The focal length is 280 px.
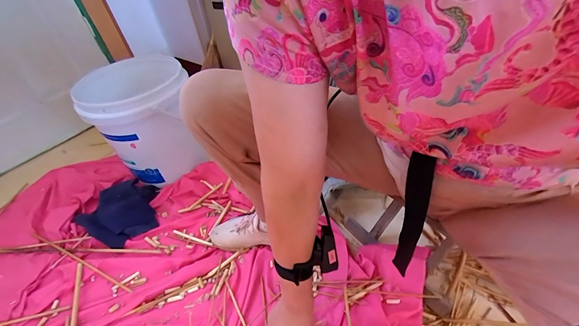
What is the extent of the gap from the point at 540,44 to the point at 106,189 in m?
0.992

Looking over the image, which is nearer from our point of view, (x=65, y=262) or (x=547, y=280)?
(x=547, y=280)

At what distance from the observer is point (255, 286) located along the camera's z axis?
0.631 meters

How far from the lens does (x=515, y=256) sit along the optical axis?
299mm

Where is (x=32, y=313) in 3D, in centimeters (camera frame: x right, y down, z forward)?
(-58.5, 34.2, 62.8)

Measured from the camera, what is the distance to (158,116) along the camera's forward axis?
69.6 cm

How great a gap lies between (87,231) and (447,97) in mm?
894

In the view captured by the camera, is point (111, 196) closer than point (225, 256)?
No

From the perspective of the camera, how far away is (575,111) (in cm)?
17.3

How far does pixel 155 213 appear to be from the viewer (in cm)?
78.2

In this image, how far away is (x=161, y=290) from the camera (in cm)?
63.1

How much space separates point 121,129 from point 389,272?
71.2cm

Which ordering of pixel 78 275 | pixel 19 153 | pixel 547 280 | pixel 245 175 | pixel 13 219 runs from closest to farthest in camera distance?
pixel 547 280
pixel 245 175
pixel 78 275
pixel 13 219
pixel 19 153

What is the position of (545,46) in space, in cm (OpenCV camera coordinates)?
(13.8, -6.3, 14.9)

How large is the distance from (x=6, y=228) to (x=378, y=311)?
102.2cm

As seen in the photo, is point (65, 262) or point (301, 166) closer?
point (301, 166)

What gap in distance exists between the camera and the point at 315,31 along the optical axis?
20.4 cm

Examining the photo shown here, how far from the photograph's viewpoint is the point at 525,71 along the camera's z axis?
161 mm

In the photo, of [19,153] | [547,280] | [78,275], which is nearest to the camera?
[547,280]

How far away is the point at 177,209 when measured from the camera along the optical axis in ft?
2.668

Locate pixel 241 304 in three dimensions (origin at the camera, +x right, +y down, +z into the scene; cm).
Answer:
(-10.6, 31.0, 60.6)

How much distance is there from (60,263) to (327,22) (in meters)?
0.869

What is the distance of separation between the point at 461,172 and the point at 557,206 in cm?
10.1
